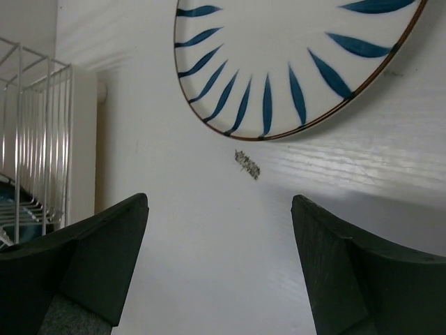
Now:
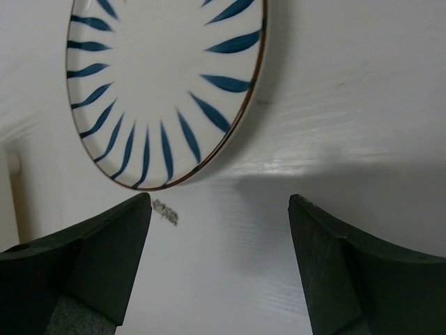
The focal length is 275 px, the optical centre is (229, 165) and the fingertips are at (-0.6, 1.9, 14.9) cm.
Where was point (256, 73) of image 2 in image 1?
[402, 38]
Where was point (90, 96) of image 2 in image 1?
[195, 38]
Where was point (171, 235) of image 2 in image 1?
[247, 189]
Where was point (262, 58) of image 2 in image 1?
[415, 23]
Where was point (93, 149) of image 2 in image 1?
[189, 90]
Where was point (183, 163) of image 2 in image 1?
[284, 120]
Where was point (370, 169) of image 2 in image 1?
out of view
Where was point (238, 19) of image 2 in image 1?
out of view
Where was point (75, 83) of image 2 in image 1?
[183, 22]
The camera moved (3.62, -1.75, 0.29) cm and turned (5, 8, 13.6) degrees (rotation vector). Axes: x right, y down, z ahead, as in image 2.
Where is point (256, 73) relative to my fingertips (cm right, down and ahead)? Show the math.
In image 1: (402, 38)
Lens distortion: small
Without the rotation = (402, 38) rotated by (-5, -8, -13.6) degrees = (320, 44)
Disparity in x = 320 - 256 = 64 px
Pixels from centre = 320 - 229 = 91 px
Depth = (focal length × move right - pixels from centre × move ahead) / disparity = (275 × 3.62 - 91 × 0.29) / 64 = (995.5 - 26.39) / 64 = 969.11 / 64 = 15.1 cm
Right of the camera = (x - centre x) × depth / focal length = (256 - 229) × 15.1 / 275 = 1.5 cm
Down from the camera = (y - centre y) × depth / focal length = (73 - 165) × 15.1 / 275 = -5.1 cm
Offset = (right, down, depth) - fingertips = (1.5, -5.1, 15.1) - (-0.6, 1.9, 14.9) = (2.1, -7.0, 0.2) cm
Between the fingers? no
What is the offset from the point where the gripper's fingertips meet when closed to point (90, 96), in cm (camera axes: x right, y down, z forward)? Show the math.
In image 1: (195, 38)
Lens distortion: small
Without the rotation = (195, 38) rotated by (-5, -8, -13.6) degrees = (131, 78)
Disparity in x = 131 - 90 = 41 px
Pixels from centre = 131 - 229 = -98 px
Depth = (focal length × move right - pixels from centre × move ahead) / disparity = (275 × 3.62 - (-98) × 0.29) / 41 = (995.5 - (-28.42)) / 41 = 1023.92 / 41 = 25.0 cm
Right of the camera = (x - centre x) × depth / focal length = (90 - 229) × 25.0 / 275 = -12.6 cm
Down from the camera = (y - centre y) × depth / focal length = (96 - 165) × 25.0 / 275 = -6.3 cm
Offset = (right, down, depth) - fingertips = (-12.6, -6.3, 25.0) - (-0.6, 1.9, 14.9) = (-12.0, -8.2, 10.1) cm
Between the fingers? no
